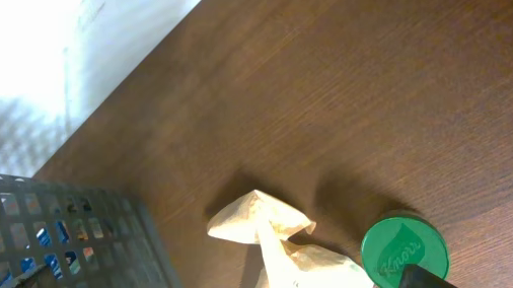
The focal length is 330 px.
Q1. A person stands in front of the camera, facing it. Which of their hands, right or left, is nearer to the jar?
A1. Left

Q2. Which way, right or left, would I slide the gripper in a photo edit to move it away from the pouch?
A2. Left

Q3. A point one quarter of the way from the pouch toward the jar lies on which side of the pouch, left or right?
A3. Right

